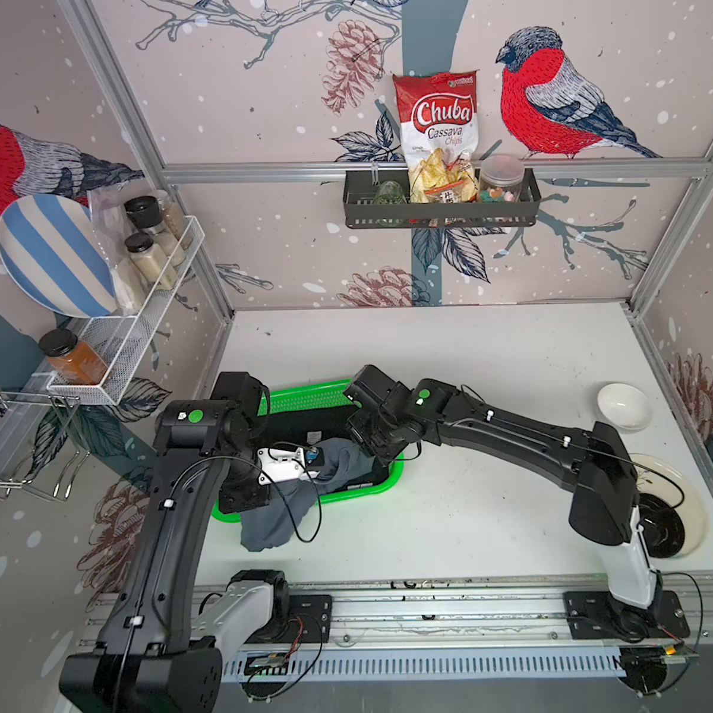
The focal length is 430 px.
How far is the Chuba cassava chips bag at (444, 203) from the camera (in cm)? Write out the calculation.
True size ≈ 14.3 cm
Edges: (411, 204), (478, 202)
Apparent size = √((478 - 411)² + (204 - 202)²) = 67 px
Depth = focal length · true size / apparent size = 430 · 14.3 / 67 = 91.8 cm
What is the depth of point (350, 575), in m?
0.80
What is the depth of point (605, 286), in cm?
125.5
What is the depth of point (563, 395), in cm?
103.8
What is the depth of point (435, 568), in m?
0.80
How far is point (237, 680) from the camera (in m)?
0.70
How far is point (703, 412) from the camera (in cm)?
101.4
